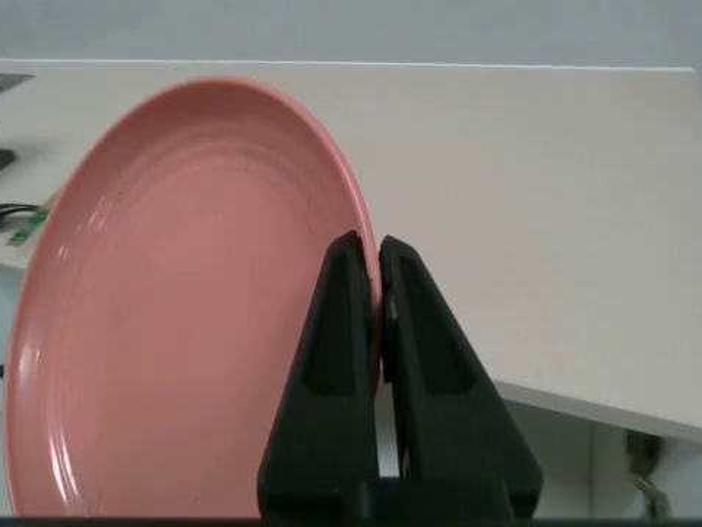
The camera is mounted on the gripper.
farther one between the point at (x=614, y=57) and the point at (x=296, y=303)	point at (x=614, y=57)
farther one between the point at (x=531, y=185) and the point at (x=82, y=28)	point at (x=82, y=28)
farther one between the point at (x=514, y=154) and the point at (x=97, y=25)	point at (x=97, y=25)
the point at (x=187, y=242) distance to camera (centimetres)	16.5
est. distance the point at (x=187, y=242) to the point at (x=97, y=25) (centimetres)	110.7
